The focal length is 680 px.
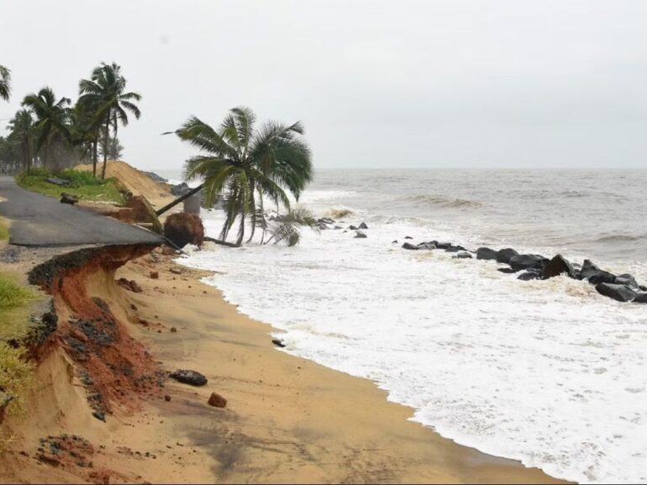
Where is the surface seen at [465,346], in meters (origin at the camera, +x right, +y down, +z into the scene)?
(1.94, 1.43, 9.33)

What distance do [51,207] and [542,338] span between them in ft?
41.1

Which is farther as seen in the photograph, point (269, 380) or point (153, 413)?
point (269, 380)

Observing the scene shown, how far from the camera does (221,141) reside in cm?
2329

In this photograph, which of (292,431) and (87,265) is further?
(87,265)

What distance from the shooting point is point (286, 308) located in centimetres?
1215

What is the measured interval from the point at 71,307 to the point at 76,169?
148 ft

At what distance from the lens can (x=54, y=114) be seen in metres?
45.3

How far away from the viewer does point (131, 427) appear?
223 inches

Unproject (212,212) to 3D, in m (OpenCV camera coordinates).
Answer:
(-6.61, -1.79, 40.79)

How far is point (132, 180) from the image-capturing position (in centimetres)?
5163

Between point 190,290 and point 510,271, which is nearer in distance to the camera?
point 190,290

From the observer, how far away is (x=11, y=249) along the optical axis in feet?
31.1

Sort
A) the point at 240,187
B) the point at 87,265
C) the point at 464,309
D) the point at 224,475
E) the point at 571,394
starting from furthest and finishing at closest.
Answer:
1. the point at 240,187
2. the point at 464,309
3. the point at 87,265
4. the point at 571,394
5. the point at 224,475

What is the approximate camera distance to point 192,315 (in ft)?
35.6

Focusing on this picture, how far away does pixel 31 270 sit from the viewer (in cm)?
790

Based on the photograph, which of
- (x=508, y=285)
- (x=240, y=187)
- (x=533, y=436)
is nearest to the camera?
(x=533, y=436)

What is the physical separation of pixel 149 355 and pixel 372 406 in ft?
9.11

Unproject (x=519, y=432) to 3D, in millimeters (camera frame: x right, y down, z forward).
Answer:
(1796, 1737, 6224)

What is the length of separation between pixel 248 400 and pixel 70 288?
2867 mm

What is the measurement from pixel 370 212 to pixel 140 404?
38.6 meters

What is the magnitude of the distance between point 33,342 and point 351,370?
3.90m

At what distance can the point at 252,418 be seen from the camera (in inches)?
251
